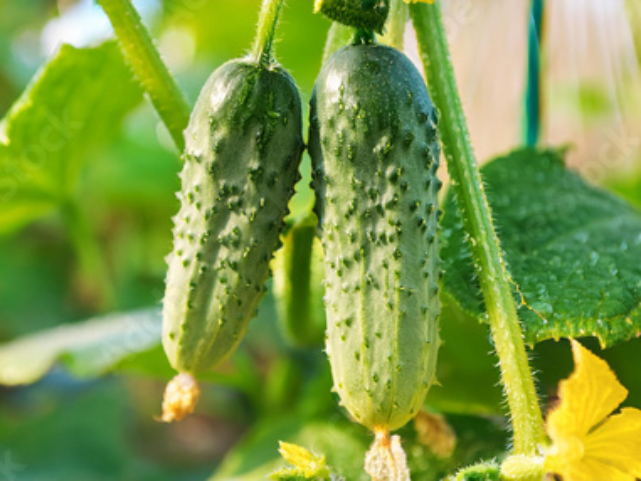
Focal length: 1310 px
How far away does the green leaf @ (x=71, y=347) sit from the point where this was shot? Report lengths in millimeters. 495 millimeters
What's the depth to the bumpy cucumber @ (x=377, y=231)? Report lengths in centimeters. 32.4 centimeters
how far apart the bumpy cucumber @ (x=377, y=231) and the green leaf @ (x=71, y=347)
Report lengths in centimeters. 20.1 centimeters
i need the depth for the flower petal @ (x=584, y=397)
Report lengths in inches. 12.0 inches
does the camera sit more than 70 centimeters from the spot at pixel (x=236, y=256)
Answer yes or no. No
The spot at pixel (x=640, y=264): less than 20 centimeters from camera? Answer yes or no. No
